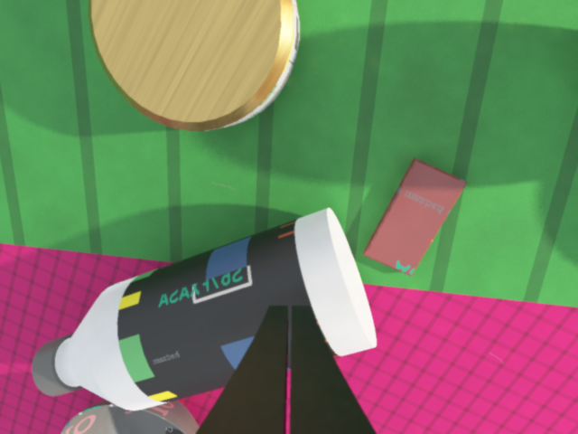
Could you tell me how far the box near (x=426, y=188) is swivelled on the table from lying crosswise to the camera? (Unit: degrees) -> 67°
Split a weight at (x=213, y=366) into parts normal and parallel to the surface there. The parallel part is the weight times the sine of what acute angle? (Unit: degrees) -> 11°
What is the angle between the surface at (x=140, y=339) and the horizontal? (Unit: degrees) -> 27°
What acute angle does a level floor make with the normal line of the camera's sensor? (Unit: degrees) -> 72°
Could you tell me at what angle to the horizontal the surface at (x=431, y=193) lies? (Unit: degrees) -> 0°
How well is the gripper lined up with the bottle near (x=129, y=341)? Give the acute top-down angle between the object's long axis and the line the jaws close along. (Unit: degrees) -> 22°
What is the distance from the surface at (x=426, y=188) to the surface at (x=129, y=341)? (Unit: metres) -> 0.15 m
